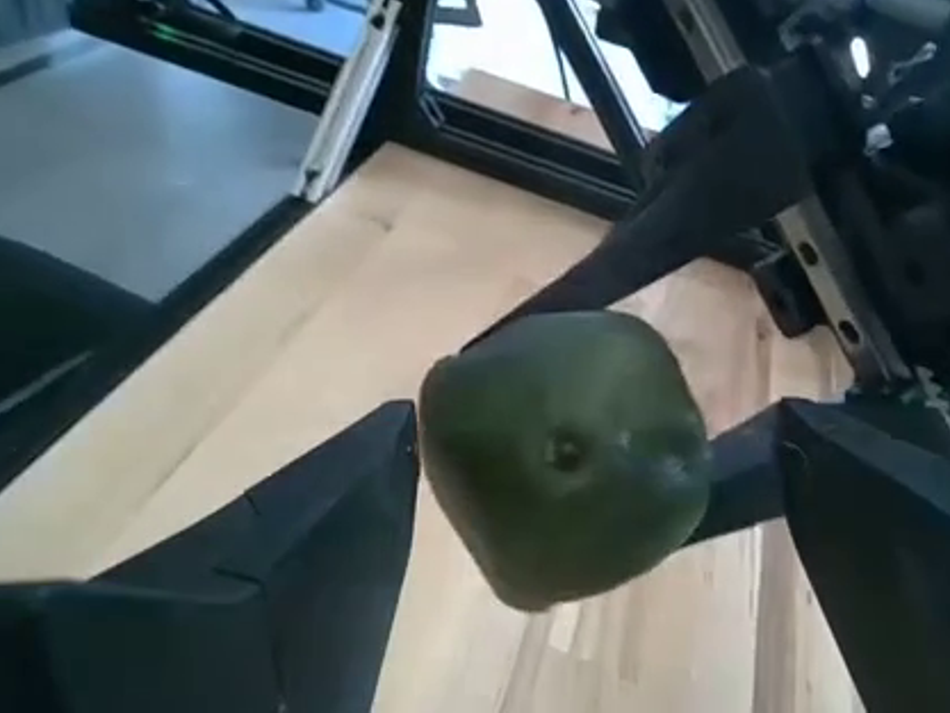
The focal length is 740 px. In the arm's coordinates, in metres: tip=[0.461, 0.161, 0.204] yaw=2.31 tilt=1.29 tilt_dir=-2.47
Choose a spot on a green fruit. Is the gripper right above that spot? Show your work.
Green fruit: at (563, 443)
Spot straight below the gripper: (612, 429)
Error right in the picture ~ -0.007 m
Error up in the picture ~ -0.003 m
Picture right, in the arm's axes = (cos(yaw), sin(yaw)) = (cos(2.31), sin(2.31)) = (-0.674, 0.739)
Picture up, in the arm's axes = (-sin(yaw), cos(yaw)) = (-0.739, -0.674)
Move = error right * picture right + error up * picture up = -0.007 * (-0.674, 0.739) + (-0.003) * (-0.739, -0.674) = (0.007, -0.003) m
Target = tip + move = (0.461, 0.161) + (0.007, -0.003) = (0.468, 0.158) m
Length of the move = sqrt(0.007**2 + (-0.003)**2) = 0.008 m
Lined up (within 0.02 m)? 0.008 < 0.02, so yes
